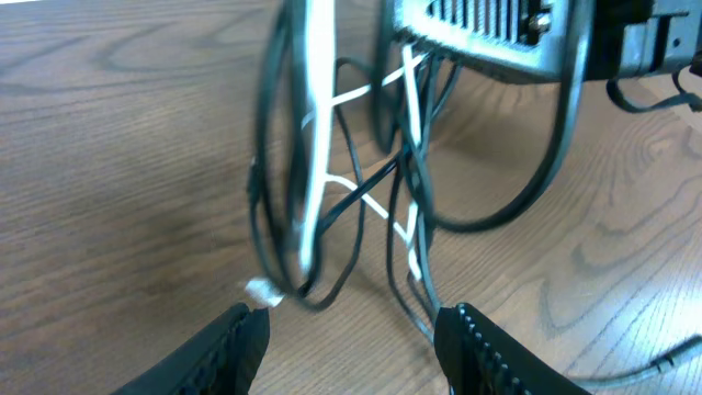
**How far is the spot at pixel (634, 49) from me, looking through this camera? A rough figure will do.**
about 5 inches

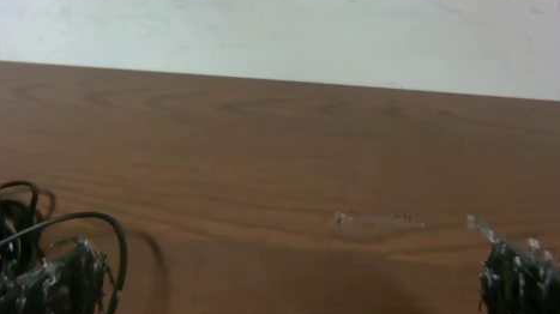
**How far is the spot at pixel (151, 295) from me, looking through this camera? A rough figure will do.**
about 11 inches

